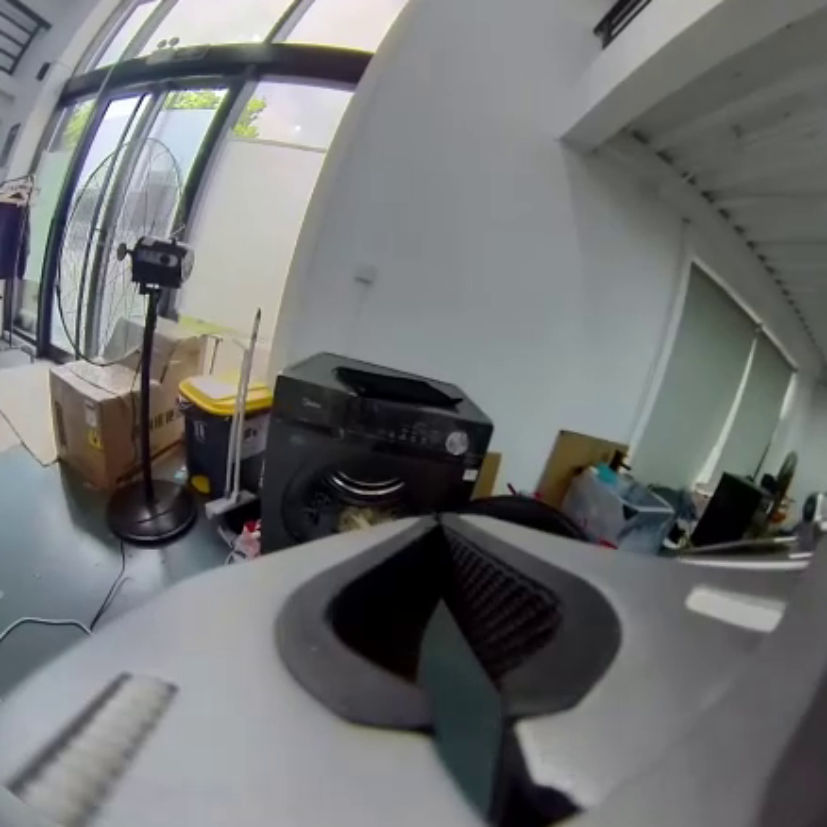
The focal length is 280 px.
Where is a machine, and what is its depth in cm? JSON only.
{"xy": [367, 444], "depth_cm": 70.1}
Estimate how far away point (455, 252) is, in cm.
134.7
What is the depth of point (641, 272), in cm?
152.0
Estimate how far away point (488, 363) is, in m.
1.486
